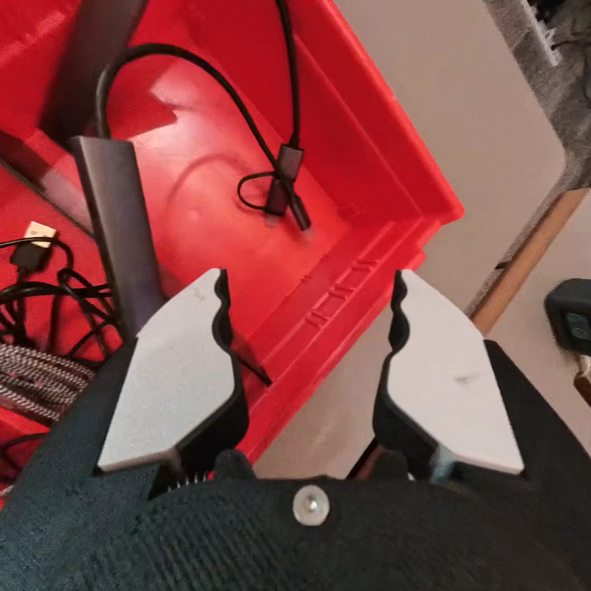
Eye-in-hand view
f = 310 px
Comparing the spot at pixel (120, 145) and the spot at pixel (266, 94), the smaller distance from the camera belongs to the spot at pixel (120, 145).
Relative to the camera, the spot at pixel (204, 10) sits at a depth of 7.2 inches.
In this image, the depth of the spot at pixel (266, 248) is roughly 9.4 inches.
